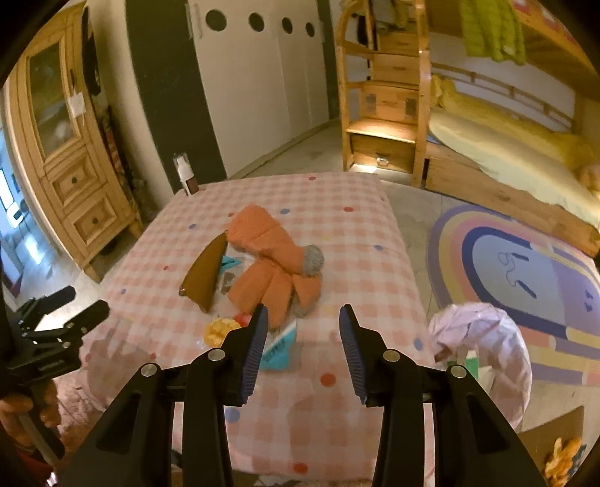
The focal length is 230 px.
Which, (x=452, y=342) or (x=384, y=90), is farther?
(x=384, y=90)

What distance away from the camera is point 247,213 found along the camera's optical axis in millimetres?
290

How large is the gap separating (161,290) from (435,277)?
0.811 meters

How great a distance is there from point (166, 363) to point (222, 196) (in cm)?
32.6

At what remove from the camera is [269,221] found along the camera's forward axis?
286 millimetres

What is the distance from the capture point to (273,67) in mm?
1258

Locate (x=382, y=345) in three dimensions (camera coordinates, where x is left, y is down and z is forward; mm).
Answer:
(-32, 37, 85)

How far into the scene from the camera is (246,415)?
15.5 cm

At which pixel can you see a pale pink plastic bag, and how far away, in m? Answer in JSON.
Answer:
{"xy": [484, 337], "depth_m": 0.344}

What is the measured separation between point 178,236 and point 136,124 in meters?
0.999

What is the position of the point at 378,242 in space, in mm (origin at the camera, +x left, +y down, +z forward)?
(-98, -16, 289)

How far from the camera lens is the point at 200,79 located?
34.56 inches

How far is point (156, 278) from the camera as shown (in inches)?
11.13

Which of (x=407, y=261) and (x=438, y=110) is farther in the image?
(x=438, y=110)

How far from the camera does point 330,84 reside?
196.2 cm

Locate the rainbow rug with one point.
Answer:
(525, 270)

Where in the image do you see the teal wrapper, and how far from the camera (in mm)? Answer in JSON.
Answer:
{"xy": [279, 350], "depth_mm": 182}

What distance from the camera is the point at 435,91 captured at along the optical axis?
1221 millimetres

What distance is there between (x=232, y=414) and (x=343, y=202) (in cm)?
32.6

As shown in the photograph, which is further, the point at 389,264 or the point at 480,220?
the point at 480,220

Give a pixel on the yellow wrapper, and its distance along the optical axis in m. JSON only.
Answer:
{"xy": [219, 330], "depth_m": 0.204}
